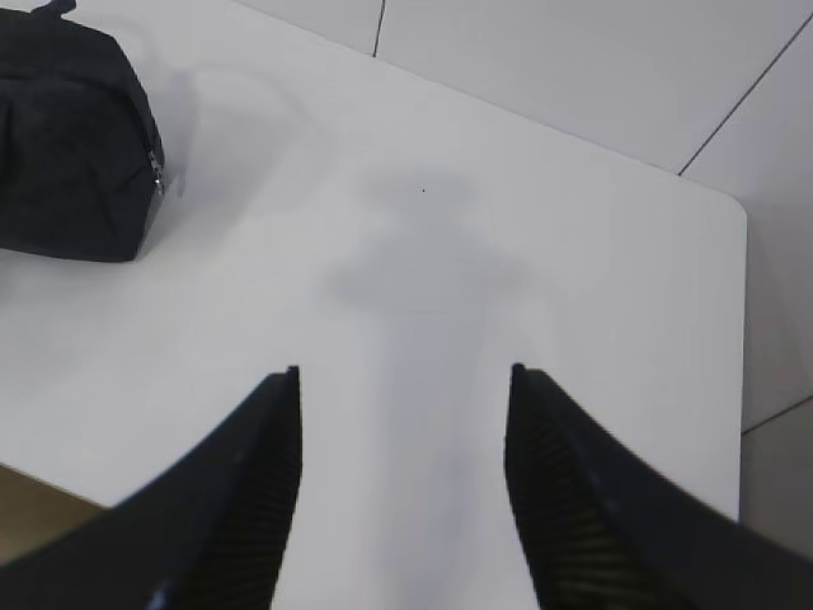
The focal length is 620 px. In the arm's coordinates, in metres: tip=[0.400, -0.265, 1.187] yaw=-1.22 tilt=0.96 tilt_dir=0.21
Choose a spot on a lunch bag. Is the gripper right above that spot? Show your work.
Lunch bag: pixel (70, 141)
Going straight down, the gripper lands at: (286, 582)
Offset right in the image: about -0.189 m
Offset up in the image: about 0.290 m
Image right, in the arm's axes = (cos(yaw), sin(yaw)) = (cos(-1.22), sin(-1.22)) = (0.344, -0.939)
Image up, in the arm's axes = (-sin(yaw), cos(yaw)) = (0.939, 0.344)
Move = offset right * image right + offset up * image up = -0.189 * (0.344, -0.939) + 0.290 * (0.939, 0.344) = (0.207, 0.277) m
Target = tip + move = (0.400, -0.265) + (0.207, 0.277) = (0.607, 0.012) m
Length of the move = sqrt(0.207^2 + 0.277^2) = 0.346 m
Lined up (within 0.02 m)? 0.346 >= 0.02, so no
